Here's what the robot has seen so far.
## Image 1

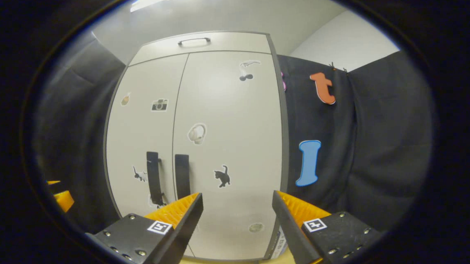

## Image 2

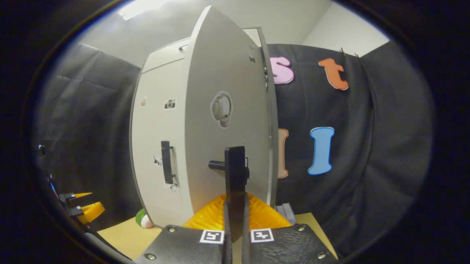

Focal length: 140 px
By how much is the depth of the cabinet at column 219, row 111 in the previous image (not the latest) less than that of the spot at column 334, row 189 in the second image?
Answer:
27.5 cm
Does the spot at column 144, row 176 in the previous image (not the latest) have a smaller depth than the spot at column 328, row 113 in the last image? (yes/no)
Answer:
yes
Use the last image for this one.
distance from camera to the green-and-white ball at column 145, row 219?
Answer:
43.3 cm
